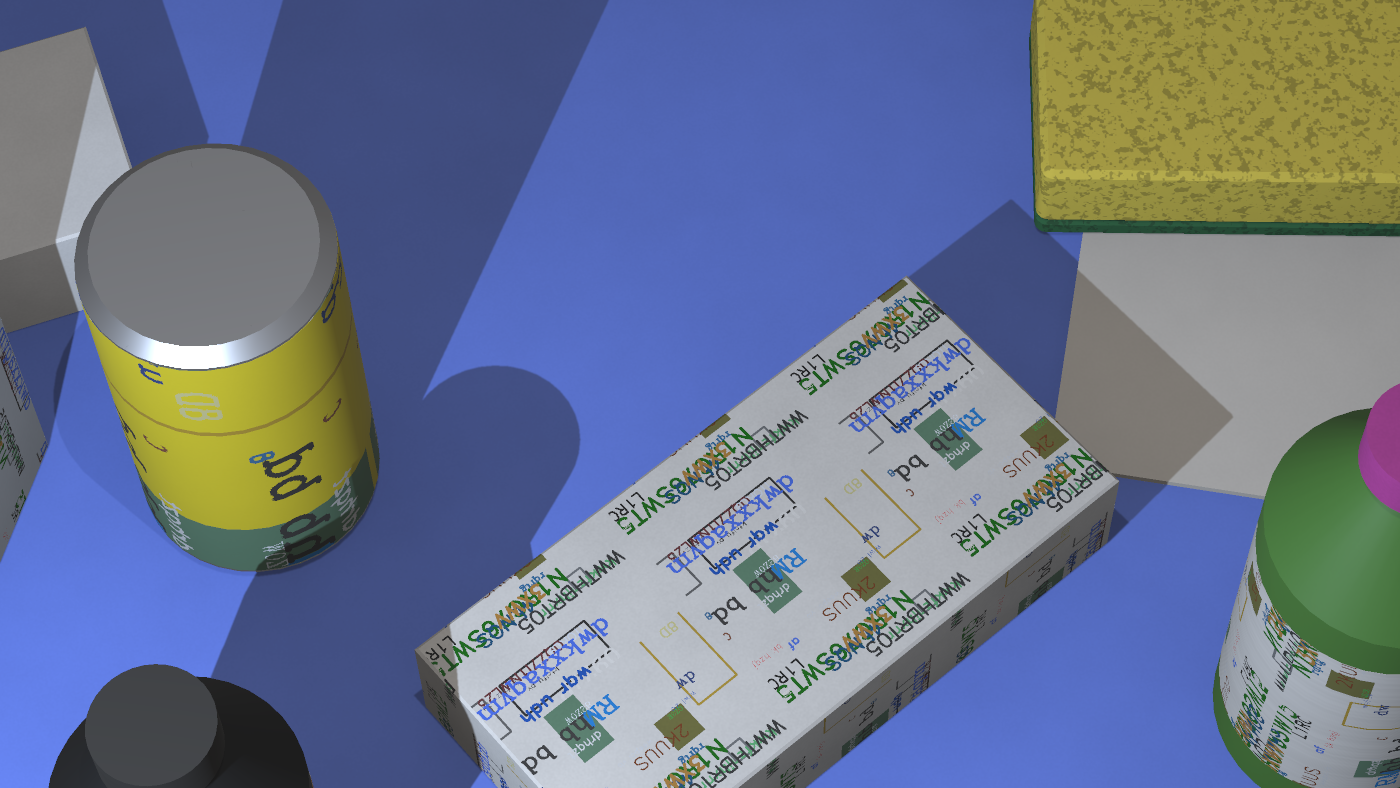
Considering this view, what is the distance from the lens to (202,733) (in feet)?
2.597

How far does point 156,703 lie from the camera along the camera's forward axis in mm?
795

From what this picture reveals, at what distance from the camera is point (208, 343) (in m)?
0.860

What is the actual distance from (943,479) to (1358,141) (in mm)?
163

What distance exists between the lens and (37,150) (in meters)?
0.987

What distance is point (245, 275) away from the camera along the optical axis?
0.870m

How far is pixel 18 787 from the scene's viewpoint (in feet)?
3.071

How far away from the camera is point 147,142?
40.73 inches

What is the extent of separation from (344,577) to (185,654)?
1.89 inches

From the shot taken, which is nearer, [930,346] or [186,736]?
[186,736]

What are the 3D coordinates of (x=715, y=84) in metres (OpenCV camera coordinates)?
(0.005, -0.092, 1.042)

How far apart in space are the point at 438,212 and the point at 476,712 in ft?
0.593

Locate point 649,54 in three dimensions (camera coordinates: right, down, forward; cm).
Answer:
(-1.5, -10.1, 104.7)

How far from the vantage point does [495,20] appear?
105.4 cm

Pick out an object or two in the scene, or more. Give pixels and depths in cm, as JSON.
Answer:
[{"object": "can", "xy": [231, 354], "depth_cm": 86.1}]

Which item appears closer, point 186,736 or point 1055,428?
point 186,736

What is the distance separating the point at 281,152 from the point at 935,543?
0.241m
